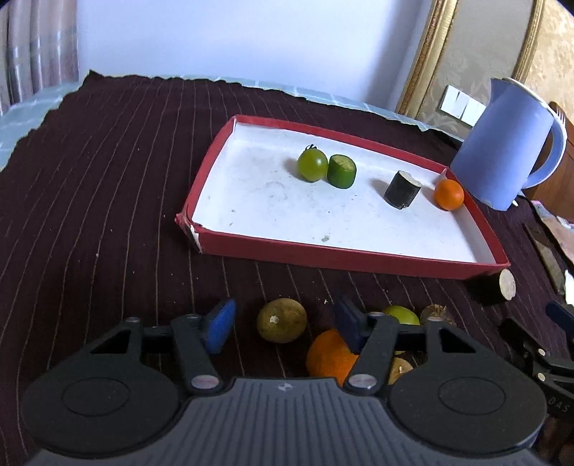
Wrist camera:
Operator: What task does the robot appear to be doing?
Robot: It seems to be picking up small round fruit-like items from the table, perhaps to put them in the tray.
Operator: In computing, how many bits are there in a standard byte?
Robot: A standard byte has eight bits.
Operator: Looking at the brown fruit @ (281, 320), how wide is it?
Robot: To fit around the brown fruit @ (281, 320), the fingers should spread 1.2 inches.
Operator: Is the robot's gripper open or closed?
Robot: It looks open, with its dark fingers spread apart.
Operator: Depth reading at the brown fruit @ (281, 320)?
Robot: The depth of the brown fruit @ (281, 320) is 5.8 inches.
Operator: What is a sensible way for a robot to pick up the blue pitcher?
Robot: Grip it firmly by its handle and keep it upright in case there is liquid inside.
